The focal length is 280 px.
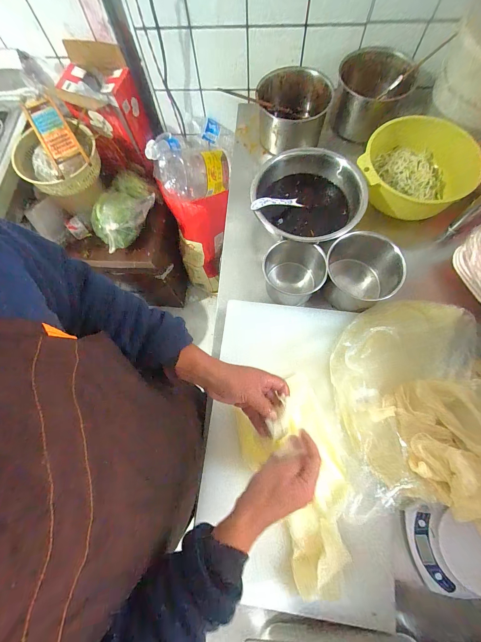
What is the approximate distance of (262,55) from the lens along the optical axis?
864mm

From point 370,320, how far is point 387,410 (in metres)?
0.194

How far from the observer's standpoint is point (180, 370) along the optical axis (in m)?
0.415

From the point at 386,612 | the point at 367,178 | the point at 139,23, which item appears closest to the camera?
the point at 386,612

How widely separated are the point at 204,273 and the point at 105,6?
3.158ft

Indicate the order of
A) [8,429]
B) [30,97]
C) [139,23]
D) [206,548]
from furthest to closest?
[30,97]
[139,23]
[206,548]
[8,429]

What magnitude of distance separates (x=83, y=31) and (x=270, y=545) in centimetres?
149.6

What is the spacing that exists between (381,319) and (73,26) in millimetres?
1267

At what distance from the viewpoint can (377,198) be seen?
67.6 cm

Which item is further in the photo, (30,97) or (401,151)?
(30,97)

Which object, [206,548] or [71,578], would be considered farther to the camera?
[206,548]

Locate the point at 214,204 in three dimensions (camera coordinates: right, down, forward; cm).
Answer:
(-9.6, -43.6, 104.4)

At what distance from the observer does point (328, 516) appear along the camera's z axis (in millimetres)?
496

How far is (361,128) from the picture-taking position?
2.564 ft

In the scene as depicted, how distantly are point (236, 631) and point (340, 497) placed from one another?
0.364 meters

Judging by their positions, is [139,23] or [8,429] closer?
[8,429]

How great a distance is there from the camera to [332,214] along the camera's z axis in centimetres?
69.7

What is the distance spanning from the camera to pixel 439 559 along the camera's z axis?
483 millimetres

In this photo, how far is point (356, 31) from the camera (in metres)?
0.767

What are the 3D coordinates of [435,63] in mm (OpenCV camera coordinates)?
(486, -642, 694)

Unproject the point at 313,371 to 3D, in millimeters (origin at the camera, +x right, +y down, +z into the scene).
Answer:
(156, 108, 593)

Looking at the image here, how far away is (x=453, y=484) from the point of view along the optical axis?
1.395 ft

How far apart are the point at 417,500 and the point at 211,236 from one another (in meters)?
1.068
